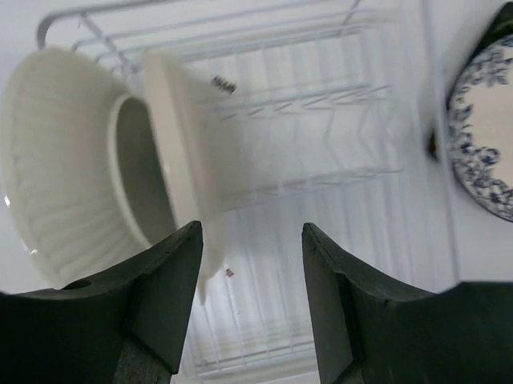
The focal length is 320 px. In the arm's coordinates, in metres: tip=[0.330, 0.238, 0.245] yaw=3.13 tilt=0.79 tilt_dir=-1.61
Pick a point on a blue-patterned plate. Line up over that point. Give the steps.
Blue-patterned plate: at (482, 100)
Going straight down, the gripper lands at: (255, 190)
Error right in the image ≈ 0.260 m
Error up in the image ≈ 0.105 m
Image right, in the arm's axes = (cos(yaw), sin(yaw)) = (cos(3.13), sin(3.13)) = (-1.000, 0.012)
Image up, in the arm's axes = (-sin(yaw), cos(yaw)) = (-0.012, -1.000)
Move = error right * image right + error up * image up = 0.260 * (-1.000, 0.012) + 0.105 * (-0.012, -1.000) = (-0.261, -0.102) m
Goal = tip + move = (0.330, 0.238) + (-0.261, -0.102) = (0.069, 0.136) m
Length of the move = sqrt((-0.261)^2 + (-0.102)^2) = 0.280 m
Lined up before moving (within 0.02 m)? 0.280 >= 0.02, so no
